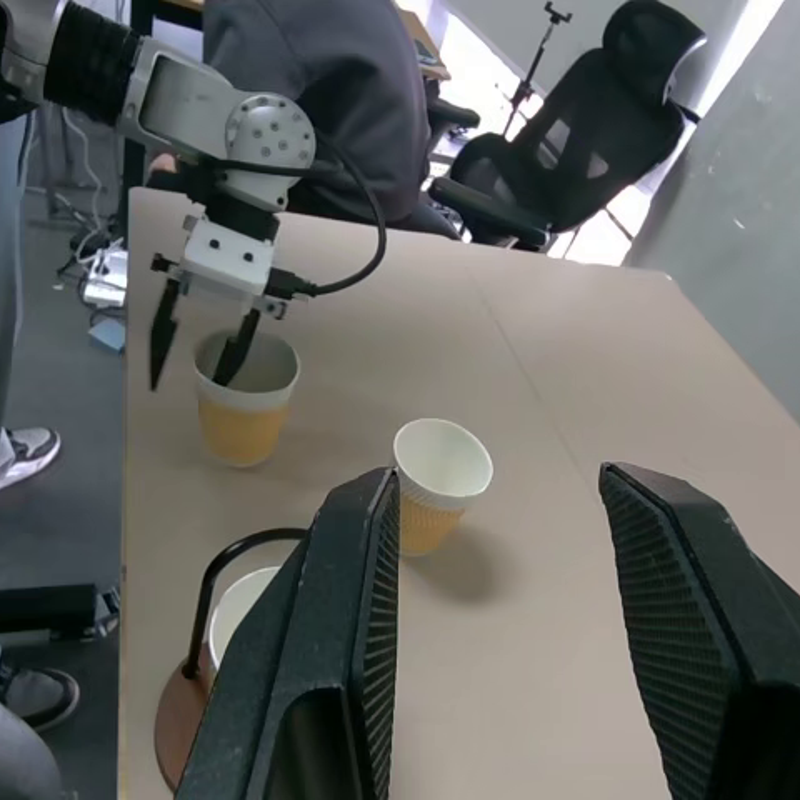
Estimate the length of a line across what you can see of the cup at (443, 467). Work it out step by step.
Actual size ≈ 7.9 cm
Opposite edges: (440, 421), (448, 534)
Apparent size = sqrt((448 - 440)^2 + (534 - 421)^2) = 113 px
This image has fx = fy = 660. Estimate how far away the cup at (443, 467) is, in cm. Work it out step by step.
Distance = focal length * actual size / apparent size = 660 * 7.9 / 113 = 46.1 cm
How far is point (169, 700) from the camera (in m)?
0.360
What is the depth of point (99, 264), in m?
1.658
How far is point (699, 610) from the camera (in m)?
0.067
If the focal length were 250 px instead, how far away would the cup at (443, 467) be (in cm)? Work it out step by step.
Distance = focal length * actual size / apparent size = 250 * 7.9 / 113 = 17.5 cm
